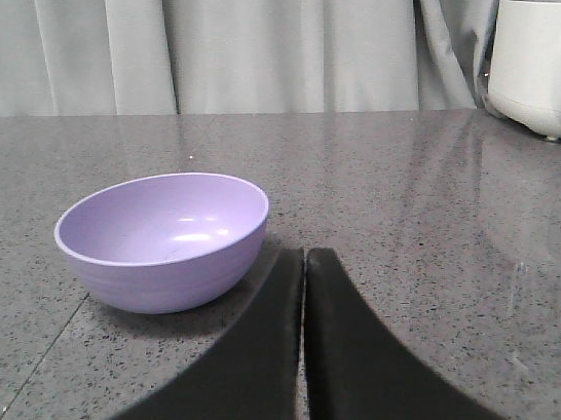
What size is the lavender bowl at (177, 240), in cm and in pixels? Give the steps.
Physical size: about 11.4 cm
Edge pixels: (68, 263), (265, 223)
Size in the image = sqrt((265 - 68)^2 + (263 - 223)^2) = 201 px
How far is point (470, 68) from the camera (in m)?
0.798
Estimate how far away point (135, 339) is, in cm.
30.6
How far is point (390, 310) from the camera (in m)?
0.326
